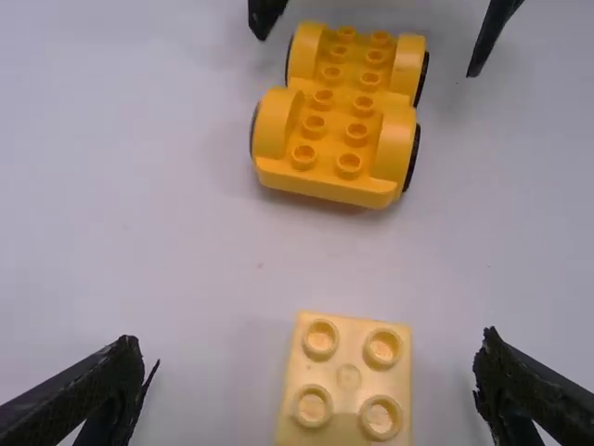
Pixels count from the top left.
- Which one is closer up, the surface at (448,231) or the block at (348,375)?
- The block at (348,375).
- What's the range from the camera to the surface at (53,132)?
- 166 mm.
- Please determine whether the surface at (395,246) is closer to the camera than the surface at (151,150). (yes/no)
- Yes.
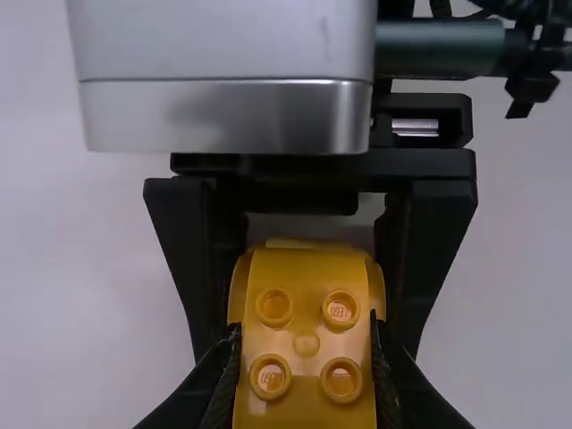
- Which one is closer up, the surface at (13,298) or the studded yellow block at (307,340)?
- The studded yellow block at (307,340).
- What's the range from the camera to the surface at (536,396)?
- 135 mm.
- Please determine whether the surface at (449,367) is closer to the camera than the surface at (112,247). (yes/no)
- Yes.
